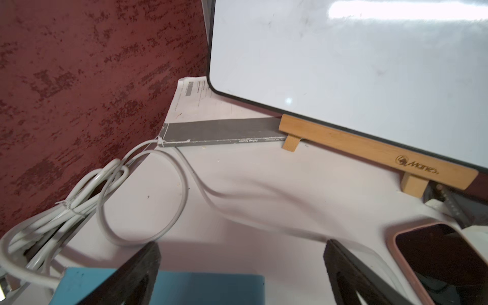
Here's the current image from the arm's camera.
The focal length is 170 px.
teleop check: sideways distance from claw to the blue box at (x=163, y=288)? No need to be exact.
2 inches left.

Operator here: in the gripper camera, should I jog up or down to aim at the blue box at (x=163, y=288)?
Down.

